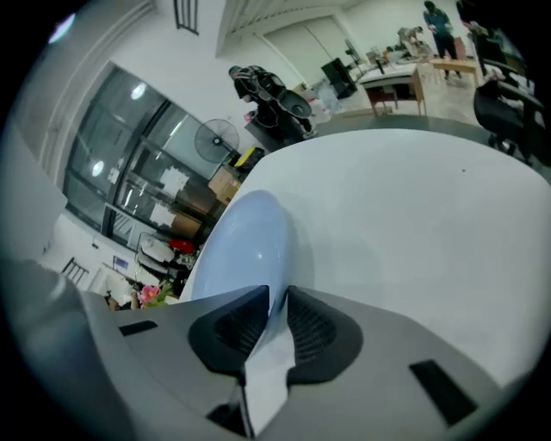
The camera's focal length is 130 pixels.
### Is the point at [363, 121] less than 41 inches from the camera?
no

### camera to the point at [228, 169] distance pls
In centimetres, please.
~271.5 centimetres

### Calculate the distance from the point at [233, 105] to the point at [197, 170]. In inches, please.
~64.4 inches

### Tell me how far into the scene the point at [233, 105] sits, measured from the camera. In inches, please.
~82.5 inches

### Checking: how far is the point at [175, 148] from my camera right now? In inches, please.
~86.0 inches

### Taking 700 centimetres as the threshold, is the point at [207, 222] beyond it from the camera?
no

